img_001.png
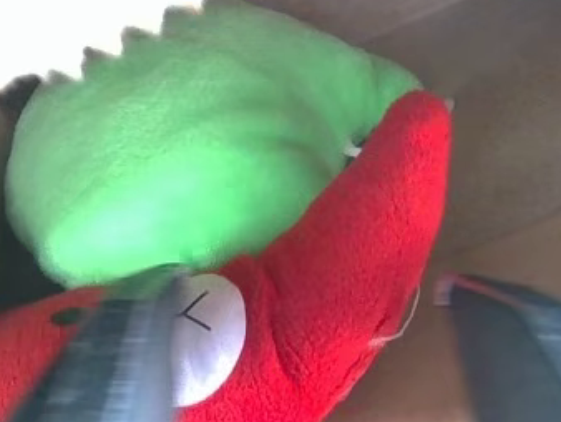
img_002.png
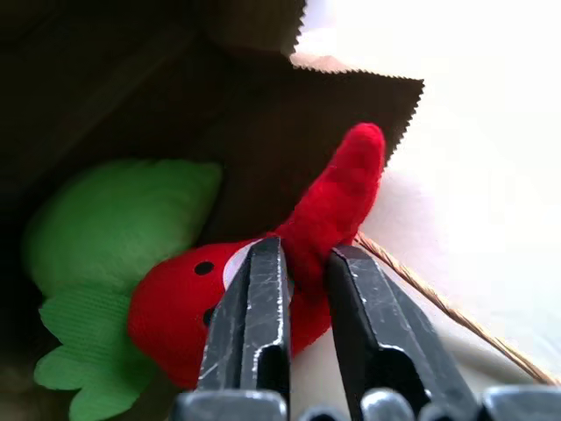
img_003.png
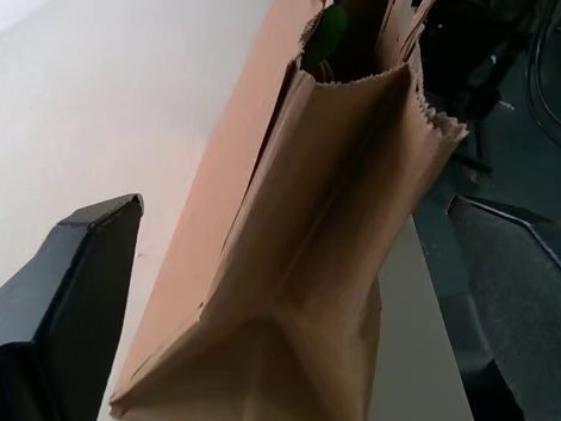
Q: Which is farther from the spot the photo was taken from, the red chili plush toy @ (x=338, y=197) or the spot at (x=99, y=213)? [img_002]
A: the spot at (x=99, y=213)
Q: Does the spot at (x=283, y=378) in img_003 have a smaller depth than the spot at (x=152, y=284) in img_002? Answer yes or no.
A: no
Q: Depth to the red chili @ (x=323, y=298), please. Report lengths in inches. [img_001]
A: 4.9 in
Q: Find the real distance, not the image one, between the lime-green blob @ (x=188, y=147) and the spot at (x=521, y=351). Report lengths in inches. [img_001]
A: 4.0 in
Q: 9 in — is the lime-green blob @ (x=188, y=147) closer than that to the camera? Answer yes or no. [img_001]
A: yes
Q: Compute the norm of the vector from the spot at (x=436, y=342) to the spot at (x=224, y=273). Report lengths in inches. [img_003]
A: 6.0 in
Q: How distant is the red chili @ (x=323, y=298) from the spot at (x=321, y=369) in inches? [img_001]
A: 0.5 in
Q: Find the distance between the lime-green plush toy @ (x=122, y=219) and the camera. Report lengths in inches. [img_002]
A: 5.8 in
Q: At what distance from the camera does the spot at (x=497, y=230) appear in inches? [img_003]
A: 3.4 in
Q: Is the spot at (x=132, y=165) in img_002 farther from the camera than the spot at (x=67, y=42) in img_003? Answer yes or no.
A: no
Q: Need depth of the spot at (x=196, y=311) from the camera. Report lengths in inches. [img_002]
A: 3.9 in
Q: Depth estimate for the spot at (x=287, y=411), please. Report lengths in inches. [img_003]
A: 7.0 in
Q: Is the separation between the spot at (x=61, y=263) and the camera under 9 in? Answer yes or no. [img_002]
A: yes
